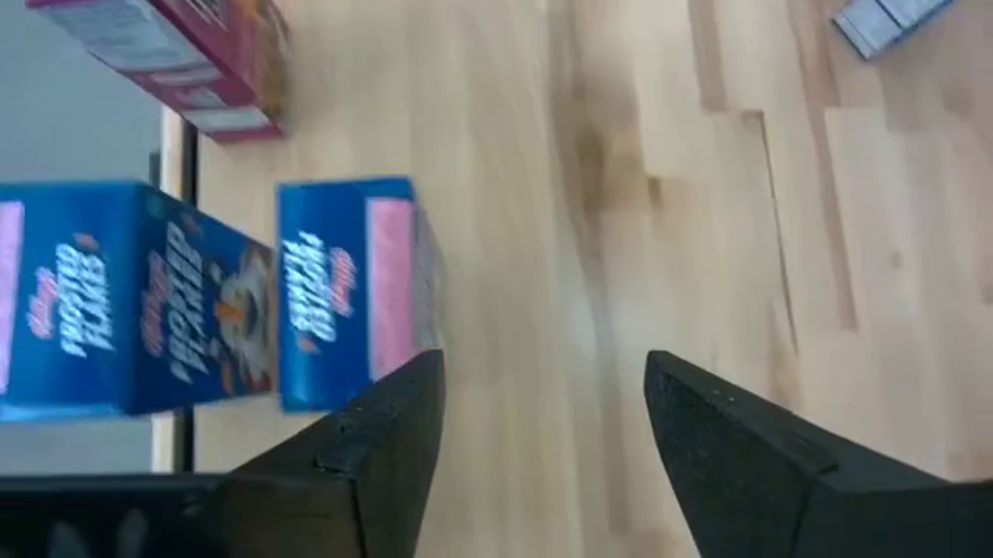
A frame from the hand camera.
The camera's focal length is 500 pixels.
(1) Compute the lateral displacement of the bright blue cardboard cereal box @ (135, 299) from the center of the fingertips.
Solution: left by 4.7 in
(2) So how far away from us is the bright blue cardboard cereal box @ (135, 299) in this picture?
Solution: 5.9 in
